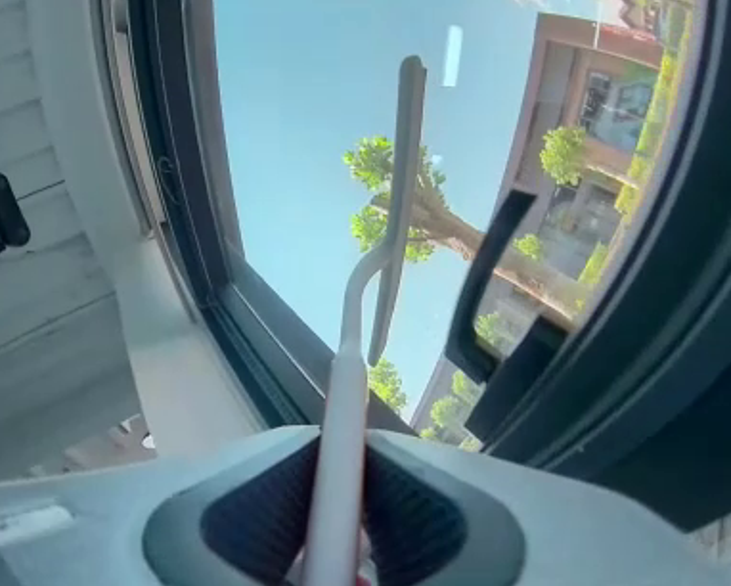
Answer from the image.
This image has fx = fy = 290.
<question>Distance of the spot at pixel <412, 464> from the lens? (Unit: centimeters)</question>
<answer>7.7 cm.</answer>
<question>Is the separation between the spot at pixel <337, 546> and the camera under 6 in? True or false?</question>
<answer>True.</answer>
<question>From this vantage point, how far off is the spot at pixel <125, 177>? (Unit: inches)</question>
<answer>35.6 in.</answer>
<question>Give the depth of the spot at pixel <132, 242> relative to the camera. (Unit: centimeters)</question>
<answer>105.4 cm.</answer>
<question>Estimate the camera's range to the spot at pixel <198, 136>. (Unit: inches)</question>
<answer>20.0 in.</answer>
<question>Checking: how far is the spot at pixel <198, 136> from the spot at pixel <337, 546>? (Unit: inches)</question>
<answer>27.1 in.</answer>
